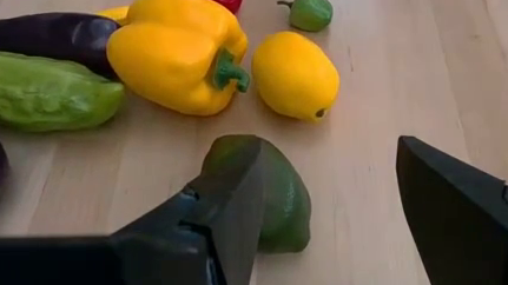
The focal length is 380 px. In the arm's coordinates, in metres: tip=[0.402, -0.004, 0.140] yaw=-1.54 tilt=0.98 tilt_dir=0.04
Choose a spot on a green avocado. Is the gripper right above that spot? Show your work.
Green avocado: at (284, 236)
Spot straight below the gripper: (311, 266)
Gap right in the image ≈ -0.015 m
Gap up in the image ≈ 0.008 m
Image right, in the arm's axes = (cos(yaw), sin(yaw)) = (cos(-1.54), sin(-1.54)) = (0.031, -1.000)
Image up, in the arm's axes = (-sin(yaw), cos(yaw)) = (1.000, 0.031)
Move = gap right × image right + gap up × image up = -0.015 × (0.031, -1.000) + 0.008 × (1.000, 0.031) = (0.008, 0.015) m
Target = tip + move = (0.402, -0.004) + (0.008, 0.015) = (0.410, 0.011) m
Distance to move = √(0.008² + 0.015²) = 0.017 m
Lined up (within 0.02 m)? 0.017 < 0.02, so yes
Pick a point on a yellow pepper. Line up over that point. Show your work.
Yellow pepper: at (177, 47)
Spot straight below the gripper: (311, 266)
Gap right in the image ≈ -0.078 m
Gap up in the image ≈ 0.105 m
Image right, in the arm's axes = (cos(yaw), sin(yaw)) = (cos(-1.54), sin(-1.54)) = (0.031, -1.000)
Image up, in the arm's axes = (-sin(yaw), cos(yaw)) = (1.000, 0.031)
Move = gap right × image right + gap up × image up = -0.078 × (0.031, -1.000) + 0.105 × (1.000, 0.031) = (0.103, 0.081) m
Target = tip + move = (0.402, -0.004) + (0.103, 0.081) = (0.505, 0.077) m
Distance to move = √(0.103² + 0.081²) = 0.131 m
Already lined up (within 0.02 m)? 0.131 ≥ 0.02, so no
